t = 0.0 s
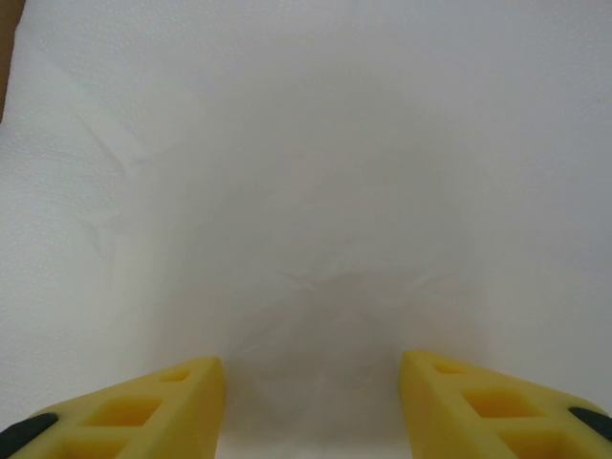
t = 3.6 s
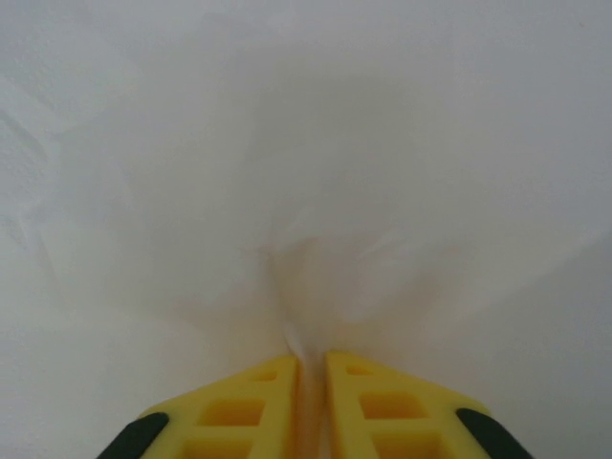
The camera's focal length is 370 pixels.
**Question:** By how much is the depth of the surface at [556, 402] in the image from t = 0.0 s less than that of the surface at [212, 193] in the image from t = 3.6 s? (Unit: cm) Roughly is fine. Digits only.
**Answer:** 2

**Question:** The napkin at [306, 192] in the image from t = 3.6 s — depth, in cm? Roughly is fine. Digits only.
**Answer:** 8

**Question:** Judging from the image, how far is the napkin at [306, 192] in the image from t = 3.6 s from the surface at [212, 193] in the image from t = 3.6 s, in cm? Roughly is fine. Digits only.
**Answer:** 2

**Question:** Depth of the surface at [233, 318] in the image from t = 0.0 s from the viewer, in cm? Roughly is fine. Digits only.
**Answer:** 10

